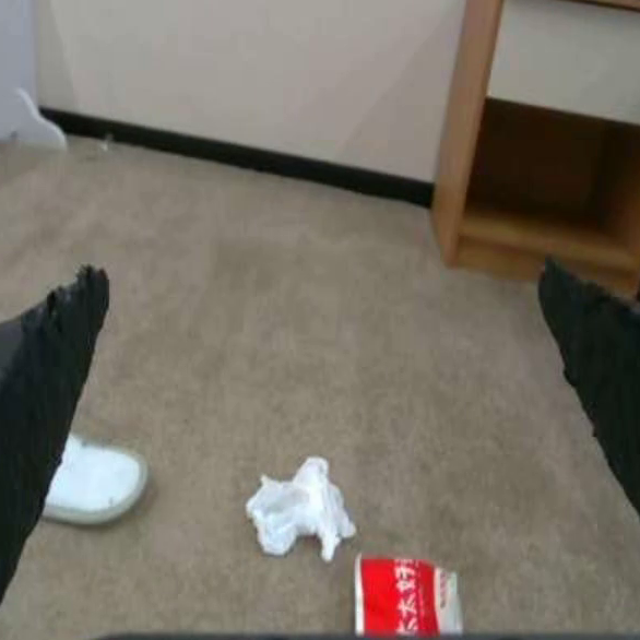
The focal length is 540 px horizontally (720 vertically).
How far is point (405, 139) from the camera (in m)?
1.400
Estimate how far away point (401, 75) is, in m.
1.345
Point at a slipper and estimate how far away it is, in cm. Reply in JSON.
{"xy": [98, 481], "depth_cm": 56.4}
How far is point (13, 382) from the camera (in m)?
0.081
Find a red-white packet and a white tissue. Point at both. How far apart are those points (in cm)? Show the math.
Red-white packet: at (404, 595), depth: about 49.3 cm
White tissue: at (306, 505), depth: about 56.8 cm
Offset in the image plane: about 9.7 cm
Depth offset = 56.8 - 49.3 = 7.5 cm
Distance = sqrt(offset in the image plane^2 + depth offset^2) = sqrt(9.7^2 + 7.5^2) = 12.3 cm
